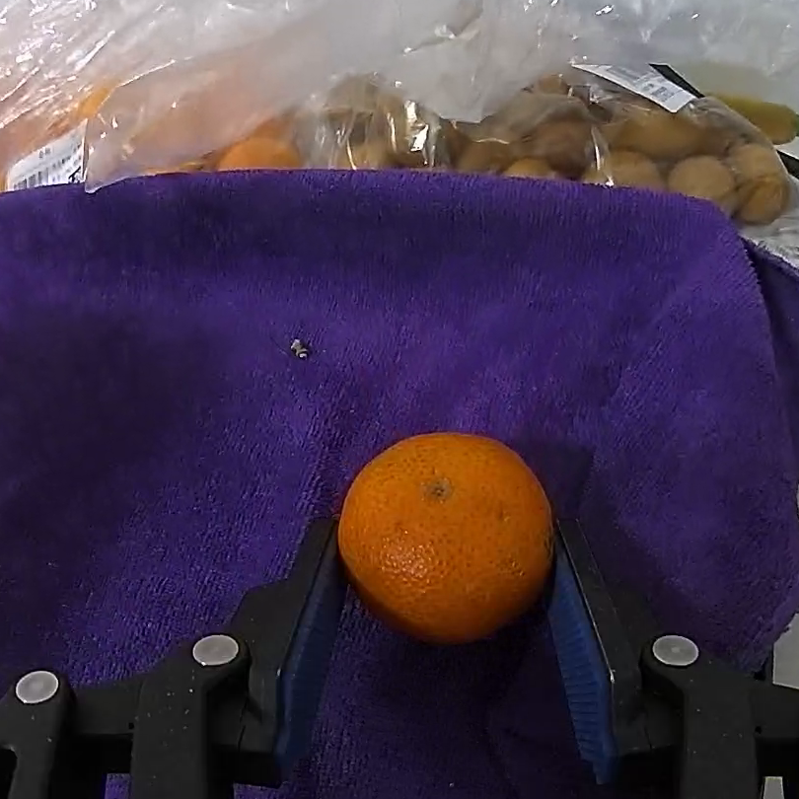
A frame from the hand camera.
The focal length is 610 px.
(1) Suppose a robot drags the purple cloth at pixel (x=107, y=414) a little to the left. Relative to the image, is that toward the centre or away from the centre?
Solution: away from the centre
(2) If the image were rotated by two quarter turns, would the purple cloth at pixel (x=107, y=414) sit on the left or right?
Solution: right
